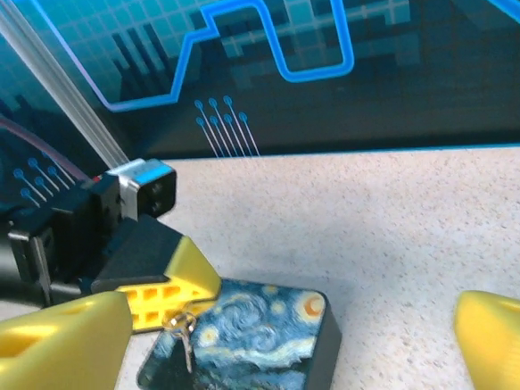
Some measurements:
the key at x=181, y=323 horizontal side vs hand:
left
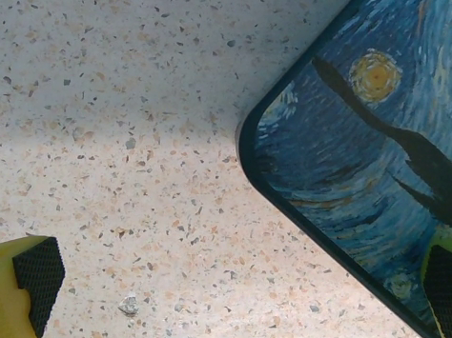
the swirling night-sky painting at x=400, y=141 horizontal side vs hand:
right
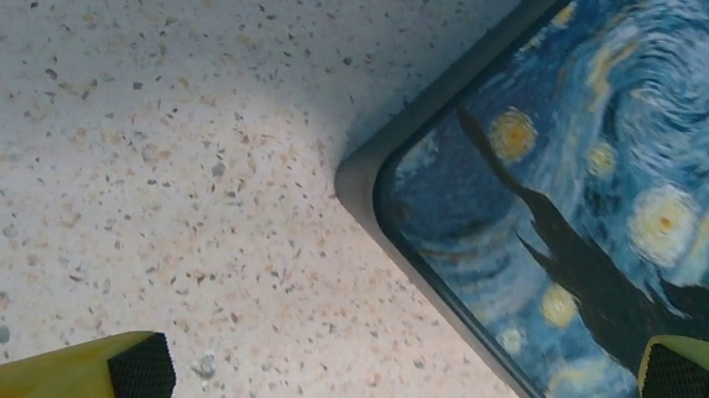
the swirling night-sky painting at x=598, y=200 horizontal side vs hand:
right
